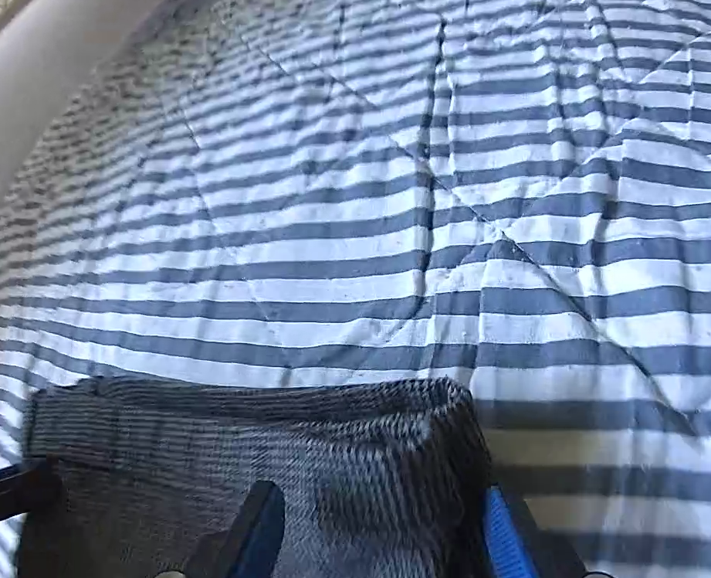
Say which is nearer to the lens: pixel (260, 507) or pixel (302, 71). pixel (260, 507)
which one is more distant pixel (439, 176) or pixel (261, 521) pixel (439, 176)
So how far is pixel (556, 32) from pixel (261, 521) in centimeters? 29.5 centimetres
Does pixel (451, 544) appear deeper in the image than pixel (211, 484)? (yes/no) no
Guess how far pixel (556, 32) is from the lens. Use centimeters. 24.5 centimetres
